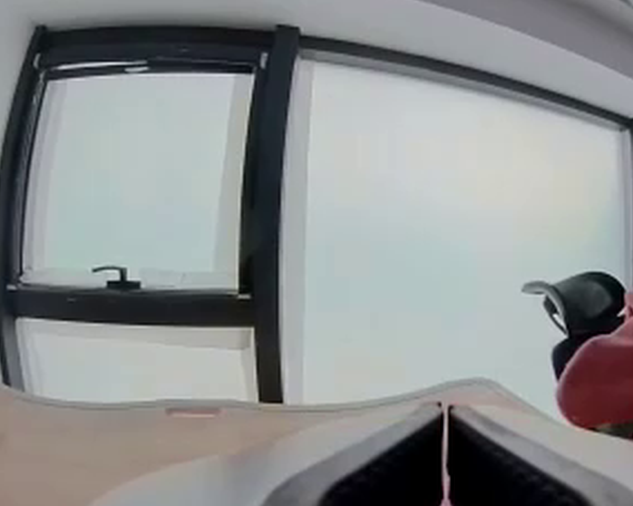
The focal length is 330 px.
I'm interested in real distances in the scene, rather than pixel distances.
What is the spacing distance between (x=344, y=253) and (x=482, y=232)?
52.0 cm

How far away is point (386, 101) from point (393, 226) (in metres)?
0.46

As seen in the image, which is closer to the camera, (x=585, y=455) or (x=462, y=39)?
(x=585, y=455)

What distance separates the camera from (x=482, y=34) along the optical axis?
85.9cm

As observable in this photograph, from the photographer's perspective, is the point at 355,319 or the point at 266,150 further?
the point at 355,319

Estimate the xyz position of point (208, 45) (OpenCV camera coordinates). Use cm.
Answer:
(-39.3, -66.4, 105.2)

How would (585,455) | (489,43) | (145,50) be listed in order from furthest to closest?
(145,50) > (489,43) > (585,455)

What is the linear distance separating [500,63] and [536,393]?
136.1 centimetres

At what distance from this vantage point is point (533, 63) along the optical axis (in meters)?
0.94

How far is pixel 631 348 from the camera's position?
103mm

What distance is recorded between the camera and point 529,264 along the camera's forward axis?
113.7 cm

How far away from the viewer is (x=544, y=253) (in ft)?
3.73

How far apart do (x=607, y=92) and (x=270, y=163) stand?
1.37 meters

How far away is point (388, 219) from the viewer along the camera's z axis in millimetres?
1139

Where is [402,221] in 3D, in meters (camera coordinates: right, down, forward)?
(0.290, -0.108, 1.138)

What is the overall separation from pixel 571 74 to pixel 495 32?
1.355 ft

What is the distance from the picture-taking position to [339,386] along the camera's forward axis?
44.90 inches

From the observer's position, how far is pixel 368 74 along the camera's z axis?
1131 millimetres

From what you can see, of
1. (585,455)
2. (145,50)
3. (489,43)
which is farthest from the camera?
(145,50)

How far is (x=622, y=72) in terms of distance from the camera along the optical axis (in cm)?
80.7

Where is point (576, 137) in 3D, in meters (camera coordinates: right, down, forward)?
(1.117, -0.533, 1.139)

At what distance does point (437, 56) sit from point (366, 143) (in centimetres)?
42.7
